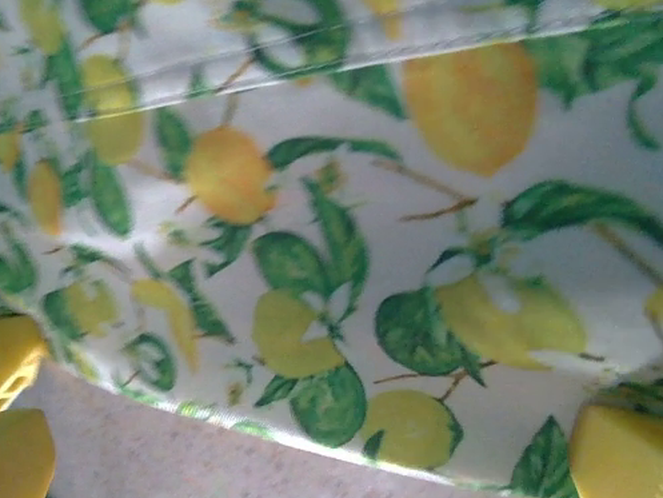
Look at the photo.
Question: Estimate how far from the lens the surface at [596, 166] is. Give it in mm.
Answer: I'd say 78mm.

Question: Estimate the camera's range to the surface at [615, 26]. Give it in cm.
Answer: Roughly 6.9cm from the viewpoint.

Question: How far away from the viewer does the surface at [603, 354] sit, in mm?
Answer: The depth is 89mm.

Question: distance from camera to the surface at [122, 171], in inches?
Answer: The depth is 5.2in.

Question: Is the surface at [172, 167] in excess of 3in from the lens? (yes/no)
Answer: yes

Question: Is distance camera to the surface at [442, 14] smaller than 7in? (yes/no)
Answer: yes

